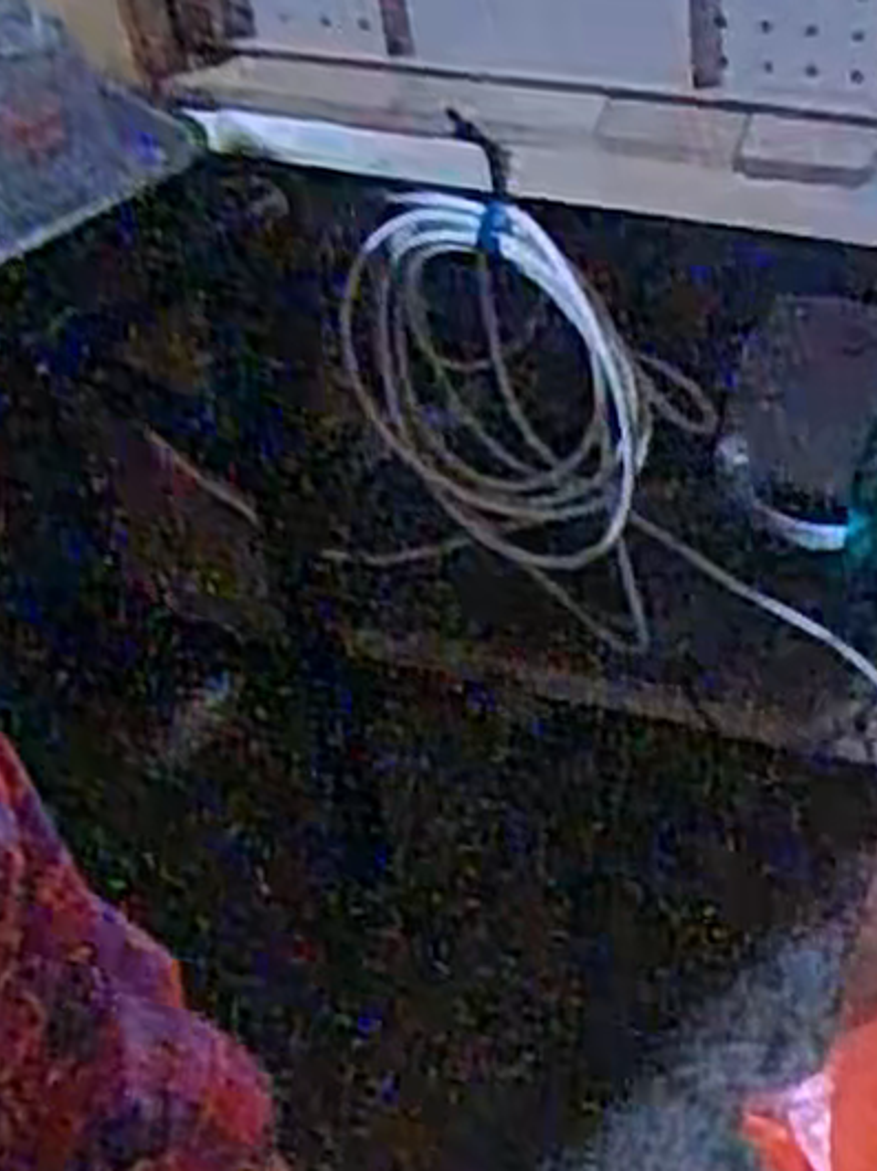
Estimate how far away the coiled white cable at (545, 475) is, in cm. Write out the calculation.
Edge pixels: (358, 246), (630, 523)
Physical size ≈ 32.1 cm
Size in pixels = √((630 - 358)² + (523 - 246)²) = 388 px
Focal length ≈ 1750 px
Distance = focal length × physical size / size in pixels = 1750 × 32.1 / 388 = 144.8 cm
